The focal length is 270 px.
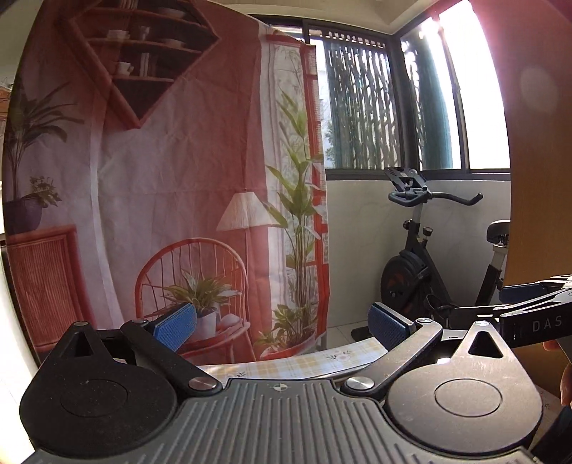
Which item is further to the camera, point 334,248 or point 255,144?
point 334,248

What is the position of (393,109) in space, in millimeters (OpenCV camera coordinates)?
(856, -1013, 1737)

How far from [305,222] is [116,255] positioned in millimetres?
768

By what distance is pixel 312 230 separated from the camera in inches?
46.65

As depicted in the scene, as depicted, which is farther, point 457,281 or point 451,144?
point 451,144

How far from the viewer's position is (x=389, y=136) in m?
1.769

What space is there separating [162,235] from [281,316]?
2.012ft

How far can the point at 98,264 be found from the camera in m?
0.574

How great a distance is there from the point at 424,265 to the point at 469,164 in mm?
722

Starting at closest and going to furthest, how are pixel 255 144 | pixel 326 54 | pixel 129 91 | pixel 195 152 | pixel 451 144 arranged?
pixel 129 91 → pixel 195 152 → pixel 255 144 → pixel 451 144 → pixel 326 54

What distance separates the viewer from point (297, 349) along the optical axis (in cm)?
116.5

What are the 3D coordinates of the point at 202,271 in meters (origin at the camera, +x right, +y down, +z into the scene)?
(-0.245, 0.093, 0.808)

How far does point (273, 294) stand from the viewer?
105.5 centimetres

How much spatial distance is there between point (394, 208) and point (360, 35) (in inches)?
56.70

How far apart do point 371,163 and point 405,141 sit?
1.167 feet

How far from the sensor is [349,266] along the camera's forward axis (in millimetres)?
1697

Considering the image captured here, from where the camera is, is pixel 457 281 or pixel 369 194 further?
pixel 369 194

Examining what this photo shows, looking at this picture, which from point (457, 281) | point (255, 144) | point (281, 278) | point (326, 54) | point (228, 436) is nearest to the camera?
point (228, 436)

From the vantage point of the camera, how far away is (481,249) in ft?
3.713

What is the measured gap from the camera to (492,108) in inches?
39.75

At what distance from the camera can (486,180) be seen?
104.4 cm

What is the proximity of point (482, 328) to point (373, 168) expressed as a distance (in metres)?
1.888

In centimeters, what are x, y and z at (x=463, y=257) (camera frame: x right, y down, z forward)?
(102.8, 9.1, 125.0)
